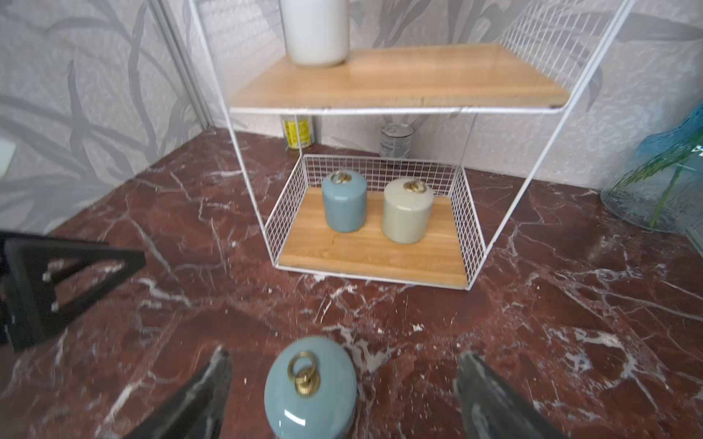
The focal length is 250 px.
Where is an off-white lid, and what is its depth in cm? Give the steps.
Pixel: (408, 194)
Endpoints: (384, 190), (433, 198)
Apparent size = sqrt((433 - 384)^2 + (198 - 190)^2) = 50 px
Actual size: about 7.2 cm
Depth = focal length * actual size / apparent size = 250 * 7.2 / 50 = 36.0 cm
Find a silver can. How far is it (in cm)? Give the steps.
Pixel: (396, 133)
Endpoints: (395, 157), (398, 123)
Apparent size = sqrt((398 - 395)^2 + (157 - 123)^2) = 34 px
Actual size: about 8.0 cm
Depth = focal length * actual size / apparent size = 250 * 8.0 / 34 = 58.8 cm
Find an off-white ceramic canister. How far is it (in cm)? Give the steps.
Pixel: (316, 20)
Endpoints: (283, 33), (349, 33)
Apparent size = 349 - 283 = 66 px
Actual size: about 7.4 cm
Depth = focal length * actual size / apparent size = 250 * 7.4 / 66 = 28.0 cm
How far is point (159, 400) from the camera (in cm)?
28.7
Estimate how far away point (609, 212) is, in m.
0.465
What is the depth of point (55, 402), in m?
0.289
